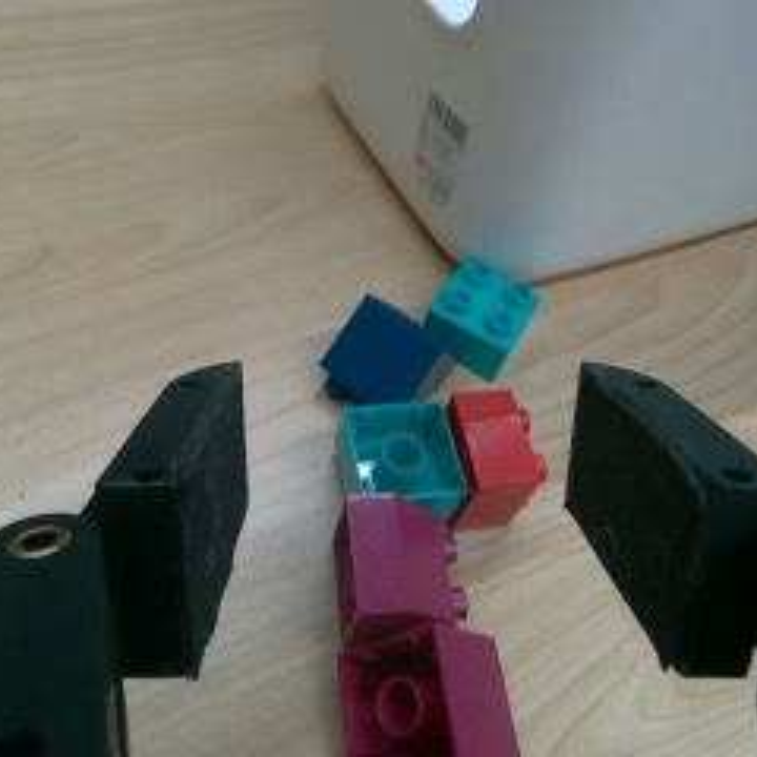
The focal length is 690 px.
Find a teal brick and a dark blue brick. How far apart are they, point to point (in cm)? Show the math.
Teal brick: at (402, 455), depth ≈ 20.6 cm
Dark blue brick: at (380, 348), depth ≈ 21.8 cm
Offset in the image plane ≈ 3.3 cm
Depth offset = 21.8 - 20.6 = 1.2 cm
Total distance = √(offset in the image plane² + depth offset²) = √(3.3² + 1.2²) = 3.5 cm
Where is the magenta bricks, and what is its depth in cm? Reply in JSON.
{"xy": [408, 629], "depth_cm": 17.0}
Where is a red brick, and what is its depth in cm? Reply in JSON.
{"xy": [496, 455], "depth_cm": 19.3}
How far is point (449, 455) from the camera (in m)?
0.202
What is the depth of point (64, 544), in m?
0.066
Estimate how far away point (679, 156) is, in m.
0.233
